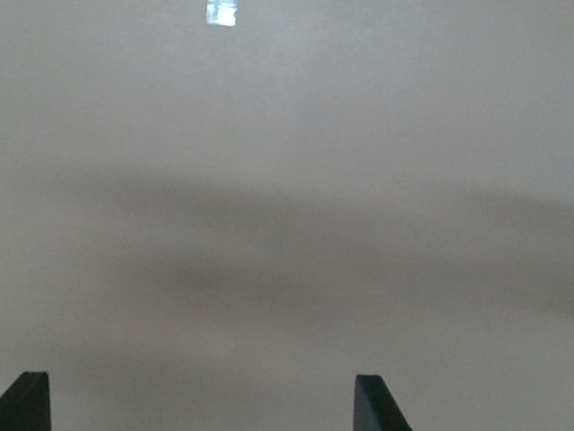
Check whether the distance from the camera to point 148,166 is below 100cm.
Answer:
Yes
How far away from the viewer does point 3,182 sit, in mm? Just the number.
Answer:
501
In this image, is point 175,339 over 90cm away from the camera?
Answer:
No
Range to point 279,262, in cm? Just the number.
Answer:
54.0
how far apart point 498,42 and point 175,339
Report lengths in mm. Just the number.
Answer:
438
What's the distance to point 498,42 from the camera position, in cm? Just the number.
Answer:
49.7
